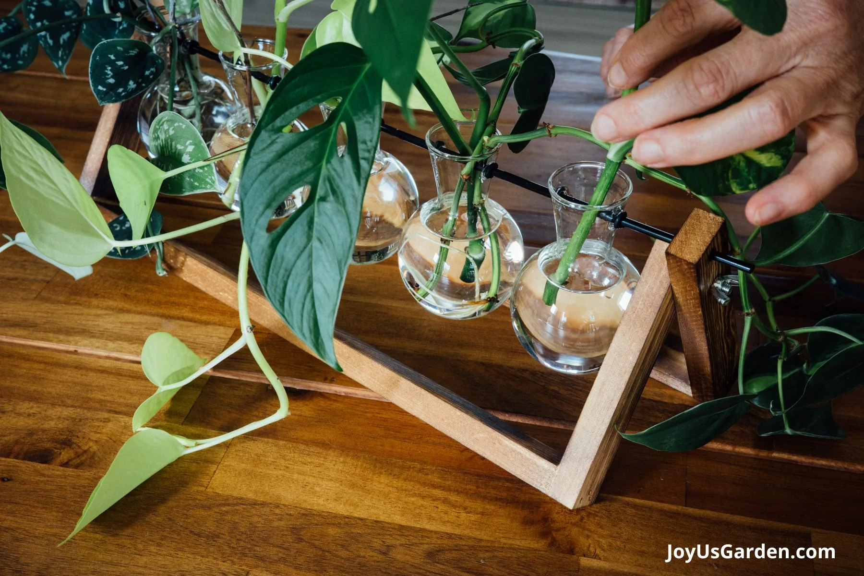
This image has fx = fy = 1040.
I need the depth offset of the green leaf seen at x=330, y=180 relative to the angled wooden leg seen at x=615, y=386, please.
-0.090 metres
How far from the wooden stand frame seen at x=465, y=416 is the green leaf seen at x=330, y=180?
0.188 metres
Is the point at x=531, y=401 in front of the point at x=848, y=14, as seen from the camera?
no
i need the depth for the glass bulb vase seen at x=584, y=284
0.525 metres
